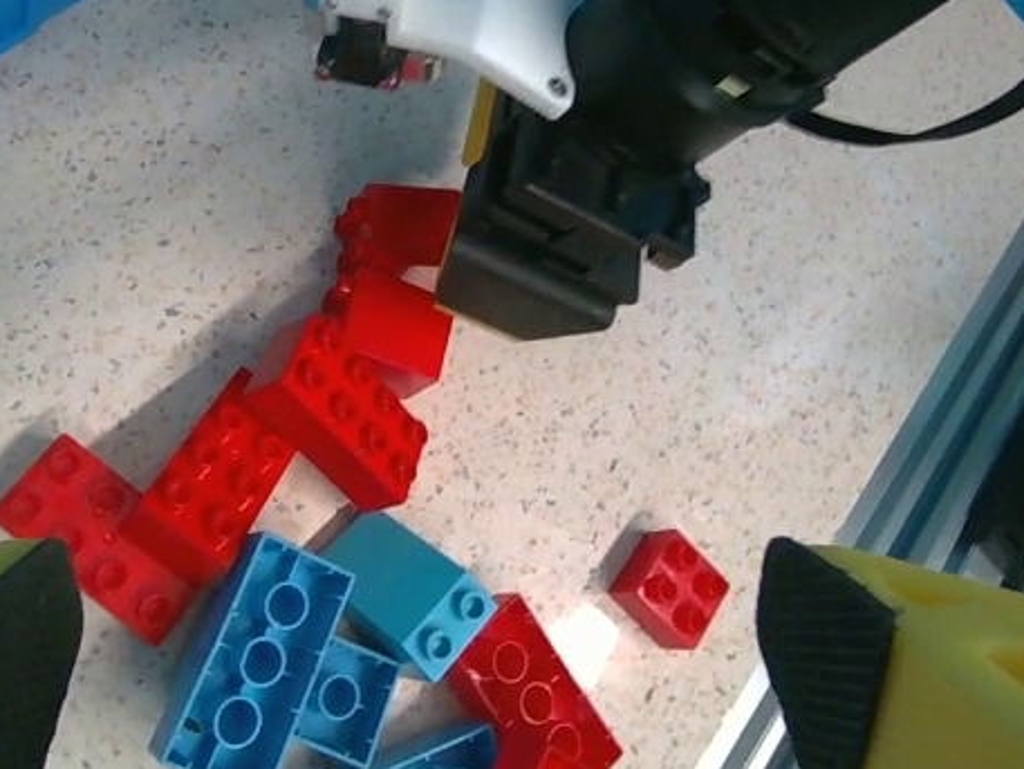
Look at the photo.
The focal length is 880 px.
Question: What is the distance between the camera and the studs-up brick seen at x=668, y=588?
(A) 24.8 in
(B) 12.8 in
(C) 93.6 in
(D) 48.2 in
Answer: (B)

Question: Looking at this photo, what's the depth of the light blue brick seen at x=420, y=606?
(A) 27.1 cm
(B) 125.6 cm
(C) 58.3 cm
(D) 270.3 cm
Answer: (A)

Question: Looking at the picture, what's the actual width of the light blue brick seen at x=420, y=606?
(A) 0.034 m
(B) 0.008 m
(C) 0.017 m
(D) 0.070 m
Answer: (A)

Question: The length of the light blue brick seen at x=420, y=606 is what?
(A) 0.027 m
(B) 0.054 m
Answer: (B)

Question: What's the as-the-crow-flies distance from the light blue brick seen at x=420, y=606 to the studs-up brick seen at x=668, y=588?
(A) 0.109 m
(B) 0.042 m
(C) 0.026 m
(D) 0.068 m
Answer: (A)

